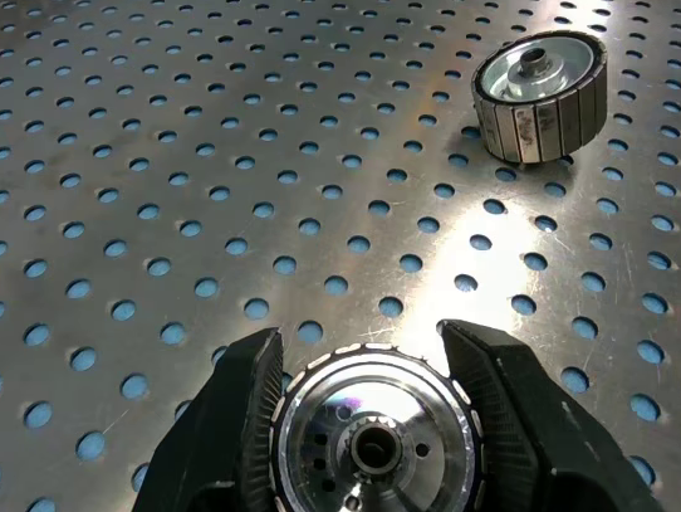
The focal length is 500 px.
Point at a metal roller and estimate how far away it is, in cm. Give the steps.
Position in the image: (539, 88)
Edge pixels: (474, 97), (606, 97)
Size in the image = 606 - 474 = 132 px
Actual size ≈ 4.2 cm
Depth = focal length × actual size / size in the image = 500 × 4.2 / 132 = 15.9 cm
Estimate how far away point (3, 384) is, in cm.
12.9
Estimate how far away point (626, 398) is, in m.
0.12
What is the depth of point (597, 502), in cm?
6.1
